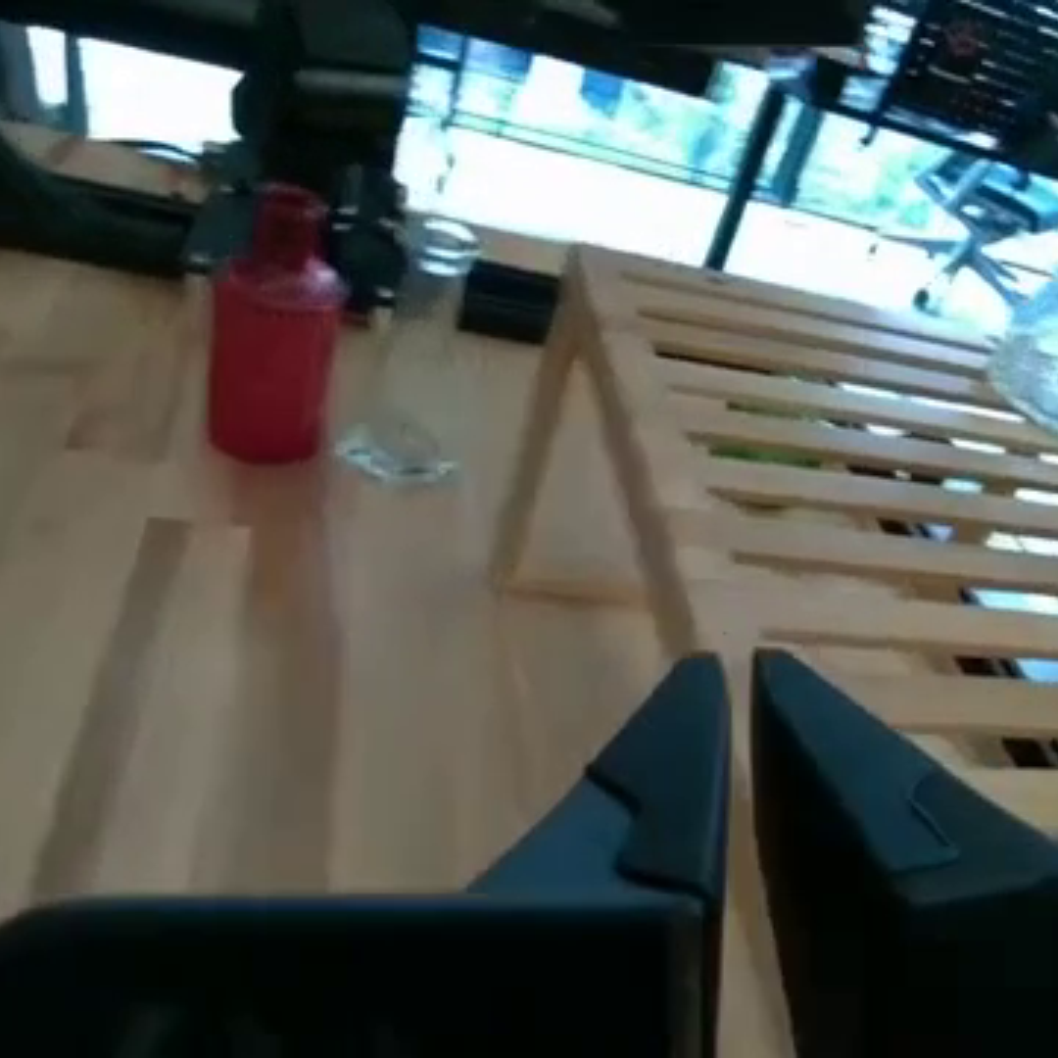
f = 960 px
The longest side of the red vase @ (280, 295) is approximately one hundred thirty-two millimetres.
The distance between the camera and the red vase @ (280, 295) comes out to four hundred thirty millimetres.
